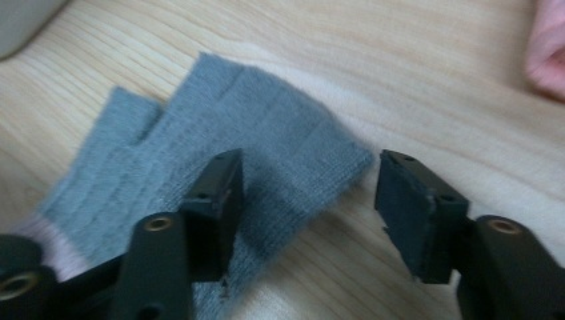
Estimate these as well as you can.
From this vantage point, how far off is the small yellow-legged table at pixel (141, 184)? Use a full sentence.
I can't spot any small yellow-legged table.
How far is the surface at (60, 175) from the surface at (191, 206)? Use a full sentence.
The surface at (60, 175) and the surface at (191, 206) sit about 12.5cm from each other.
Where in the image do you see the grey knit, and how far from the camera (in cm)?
(220, 126), 11.8cm
